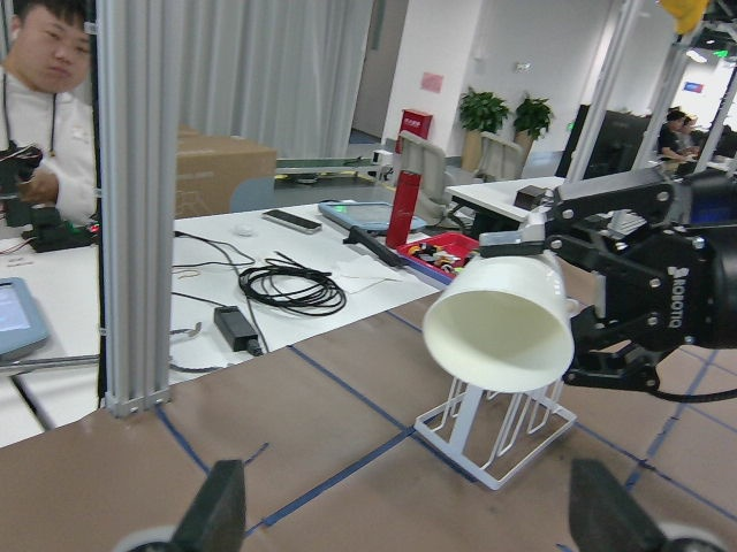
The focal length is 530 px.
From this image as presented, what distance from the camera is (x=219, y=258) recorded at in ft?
4.05

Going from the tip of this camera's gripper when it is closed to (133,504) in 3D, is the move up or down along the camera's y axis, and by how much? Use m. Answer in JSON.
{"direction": "down", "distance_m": 0.164}

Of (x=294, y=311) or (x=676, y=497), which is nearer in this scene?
(x=676, y=497)

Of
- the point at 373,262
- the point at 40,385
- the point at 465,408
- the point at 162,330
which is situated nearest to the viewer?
the point at 162,330

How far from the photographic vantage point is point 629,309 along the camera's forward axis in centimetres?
33.9

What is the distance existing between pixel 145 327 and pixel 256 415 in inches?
7.10

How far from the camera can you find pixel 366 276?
130.8cm

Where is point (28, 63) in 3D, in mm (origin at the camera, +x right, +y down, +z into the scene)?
(-821, -514, 1271)

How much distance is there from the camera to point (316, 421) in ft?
2.25

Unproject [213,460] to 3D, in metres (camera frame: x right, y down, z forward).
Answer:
(-0.174, 0.202, 0.591)

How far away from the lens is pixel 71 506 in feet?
1.66

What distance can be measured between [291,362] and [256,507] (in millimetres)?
266

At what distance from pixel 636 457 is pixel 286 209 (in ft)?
3.87

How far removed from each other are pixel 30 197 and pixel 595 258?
1.32 metres

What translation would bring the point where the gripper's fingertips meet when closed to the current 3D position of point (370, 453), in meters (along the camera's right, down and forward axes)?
(-0.014, 0.157, 0.492)

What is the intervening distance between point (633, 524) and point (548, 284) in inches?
9.93

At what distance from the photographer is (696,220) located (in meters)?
0.33

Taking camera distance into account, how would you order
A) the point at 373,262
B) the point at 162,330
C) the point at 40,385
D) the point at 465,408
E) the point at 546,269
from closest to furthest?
the point at 546,269, the point at 162,330, the point at 465,408, the point at 40,385, the point at 373,262

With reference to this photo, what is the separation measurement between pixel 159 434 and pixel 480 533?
374 millimetres

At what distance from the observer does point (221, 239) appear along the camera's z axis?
1335 millimetres

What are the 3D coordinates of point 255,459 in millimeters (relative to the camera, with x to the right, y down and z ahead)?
(-132, 206, 606)

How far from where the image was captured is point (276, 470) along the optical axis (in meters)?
0.60

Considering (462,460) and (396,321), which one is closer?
(462,460)

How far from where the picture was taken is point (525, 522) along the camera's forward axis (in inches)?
23.83

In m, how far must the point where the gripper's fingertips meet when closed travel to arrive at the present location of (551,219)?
0.22

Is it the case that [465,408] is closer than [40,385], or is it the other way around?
[465,408]

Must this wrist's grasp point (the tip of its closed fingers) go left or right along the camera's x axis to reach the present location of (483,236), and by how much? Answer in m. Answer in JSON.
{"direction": "right", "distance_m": 0.064}
